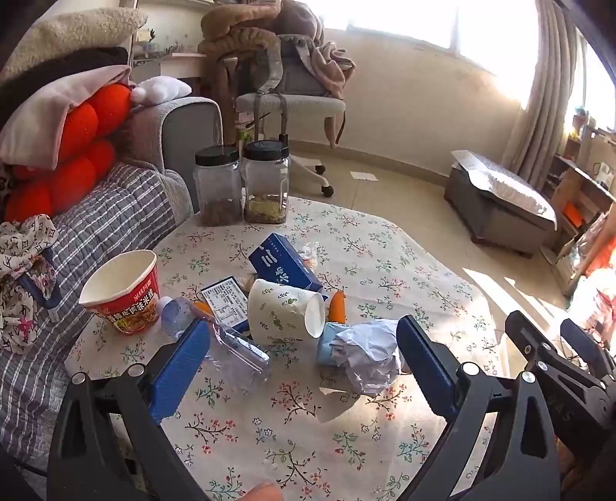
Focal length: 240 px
The spot at pixel (391, 147) is at a depth of 158.7 centimeters.
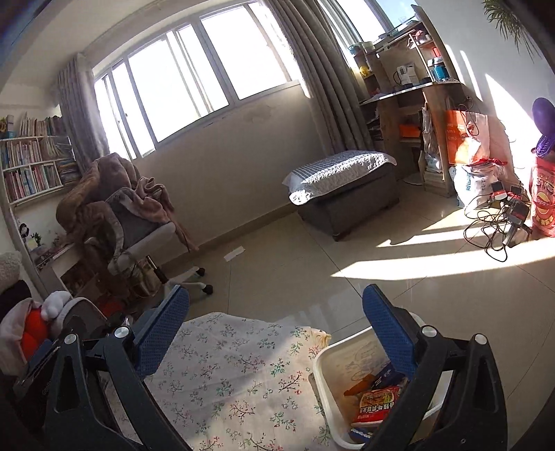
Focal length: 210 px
The spot at pixel (112, 149) is at a depth of 148.5 centimeters.
